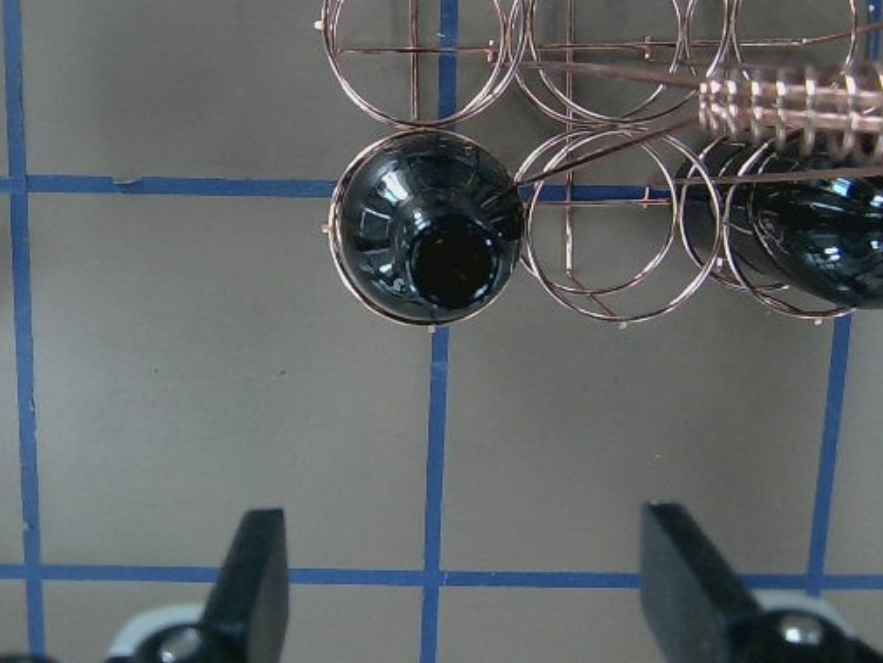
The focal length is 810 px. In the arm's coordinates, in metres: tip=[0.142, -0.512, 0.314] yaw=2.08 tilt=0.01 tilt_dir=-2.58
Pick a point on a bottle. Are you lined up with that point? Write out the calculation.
Bottle: pixel (425, 224)
Where the gripper would land: (423, 296)
Offset right in the image ≈ -0.005 m
Offset up in the image ≈ 0.059 m
Image right, in the arm's axes = (cos(yaw), sin(yaw)) = (cos(2.08), sin(2.08)) = (-0.487, 0.873)
Image up, in the arm's axes = (-sin(yaw), cos(yaw)) = (-0.873, -0.487)
Move = offset right × image right + offset up × image up = -0.005 × (-0.487, 0.873) + 0.059 × (-0.873, -0.487) = (-0.049, -0.033) m
Goal = tip + move = (0.142, -0.512) + (-0.049, -0.033) = (0.093, -0.545) m
Distance to move = √((-0.049)² + (-0.033)²) = 0.059 m
Lined up (within 0.02 m)? 0.059 ≥ 0.02, so no
